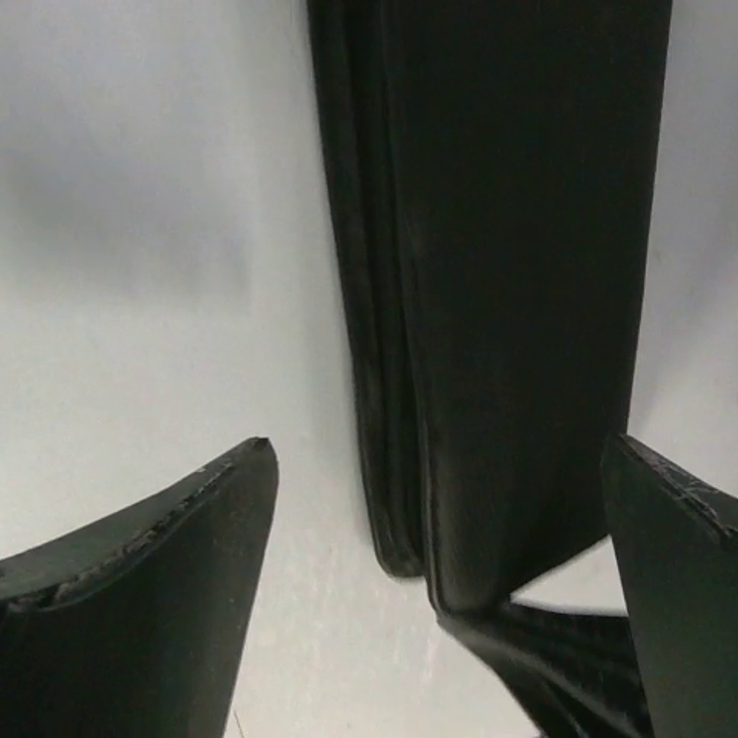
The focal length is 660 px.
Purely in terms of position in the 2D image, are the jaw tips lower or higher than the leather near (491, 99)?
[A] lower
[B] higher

[A]

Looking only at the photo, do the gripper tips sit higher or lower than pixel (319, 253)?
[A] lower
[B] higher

[A]

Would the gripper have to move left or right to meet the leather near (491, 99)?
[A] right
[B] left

[A]

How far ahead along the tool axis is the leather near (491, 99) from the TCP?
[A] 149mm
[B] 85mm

[B]

